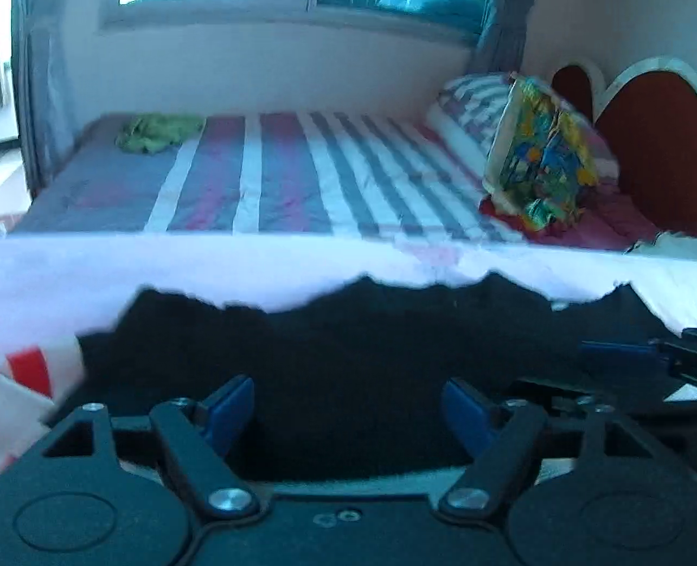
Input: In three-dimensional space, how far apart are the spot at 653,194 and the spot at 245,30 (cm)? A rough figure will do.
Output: 158 cm.
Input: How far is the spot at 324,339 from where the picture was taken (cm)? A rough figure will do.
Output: 20 cm.
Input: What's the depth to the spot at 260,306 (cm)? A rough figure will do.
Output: 21 cm.
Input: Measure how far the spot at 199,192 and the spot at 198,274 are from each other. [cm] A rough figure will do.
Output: 69 cm.
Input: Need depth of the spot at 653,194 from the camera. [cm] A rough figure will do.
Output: 110 cm.
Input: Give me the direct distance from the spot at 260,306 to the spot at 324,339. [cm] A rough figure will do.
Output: 4 cm.
